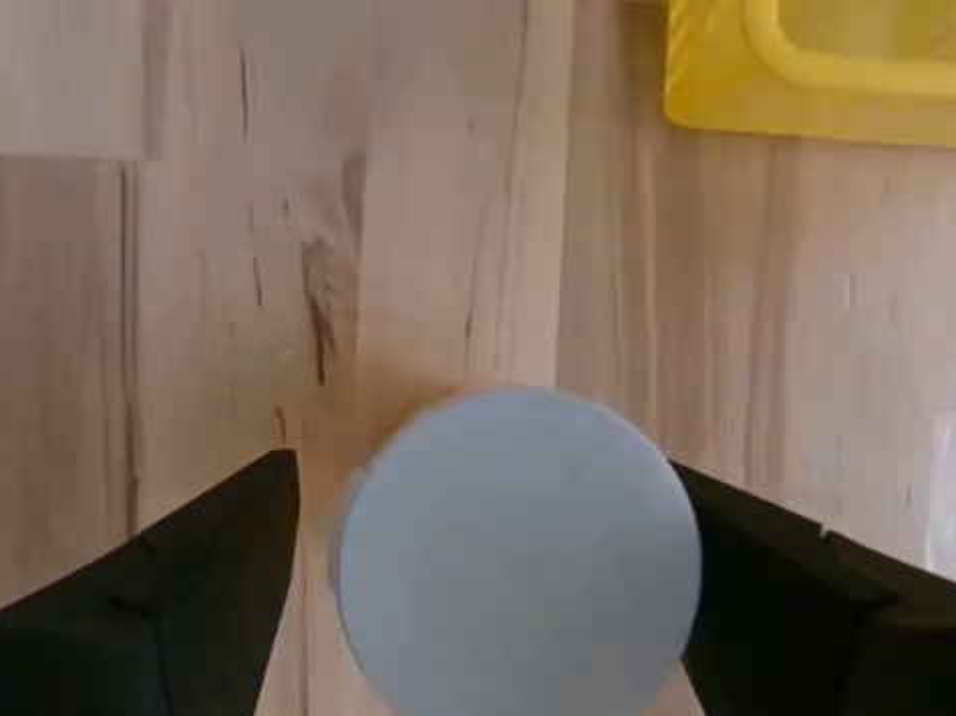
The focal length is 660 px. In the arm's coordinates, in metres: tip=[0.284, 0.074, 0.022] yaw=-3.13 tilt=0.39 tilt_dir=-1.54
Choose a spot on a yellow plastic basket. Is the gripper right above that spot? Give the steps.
Yellow plastic basket: at (892, 71)
Spot straight below the gripper: (474, 474)
Error right in the picture ~ 0.055 m
Error up in the picture ~ 0.057 m
Picture right, in the arm's axes = (cos(yaw), sin(yaw)) = (cos(-3.13), sin(-3.13)) = (-1.000, -0.012)
Picture up, in the arm's axes = (-sin(yaw), cos(yaw)) = (0.012, -1.000)
Move = error right * picture right + error up * picture up = 0.055 * (-1.000, -0.012) + 0.057 * (0.012, -1.000) = (-0.054, -0.058) m
Target = tip + move = (0.284, 0.074) + (-0.054, -0.058) = (0.230, 0.016) m
Length of the move = sqrt((-0.054)**2 + (-0.058)**2) = 0.079 m
Lined up (within 0.02 m)? 0.079 >= 0.02, so no
